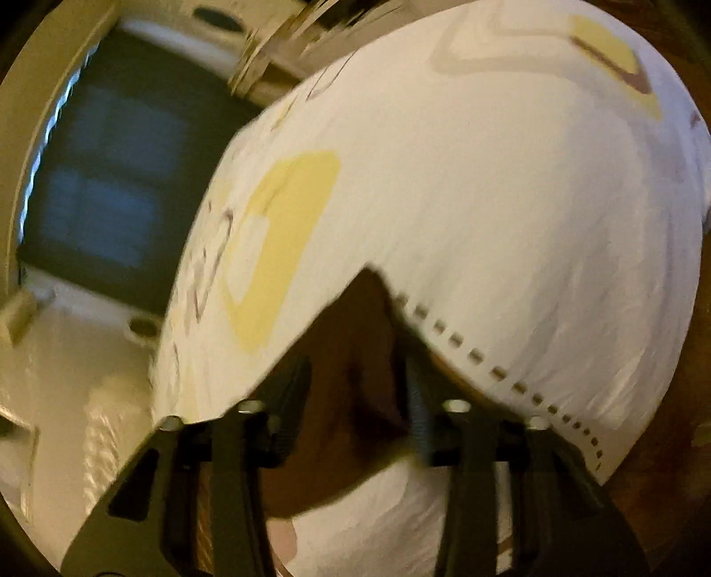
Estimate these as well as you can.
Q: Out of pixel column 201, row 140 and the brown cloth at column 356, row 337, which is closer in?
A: The brown cloth at column 356, row 337 is closest.
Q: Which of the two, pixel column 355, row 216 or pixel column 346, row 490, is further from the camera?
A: Pixel column 355, row 216 is deeper.
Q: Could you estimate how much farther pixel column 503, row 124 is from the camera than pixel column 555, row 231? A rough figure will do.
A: Something like 2 cm.
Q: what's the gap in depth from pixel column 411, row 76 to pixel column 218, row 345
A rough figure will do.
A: 15 cm, approximately.
